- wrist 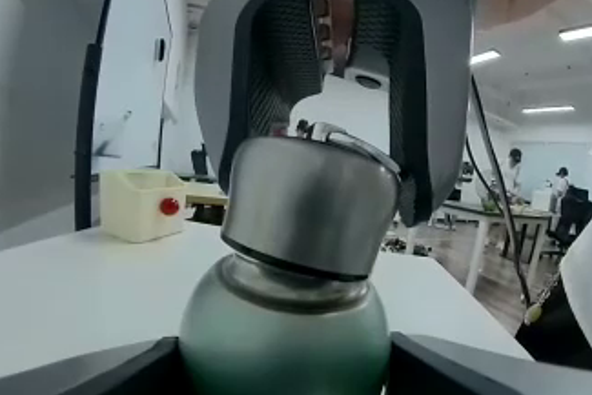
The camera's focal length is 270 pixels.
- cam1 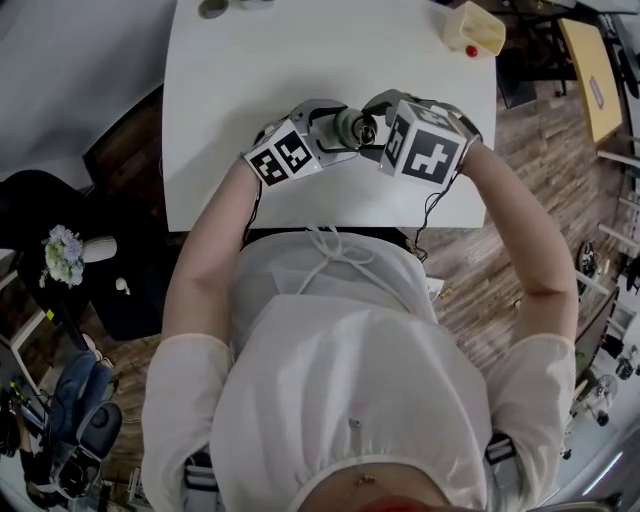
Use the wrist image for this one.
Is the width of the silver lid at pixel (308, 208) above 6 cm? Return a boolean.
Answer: false
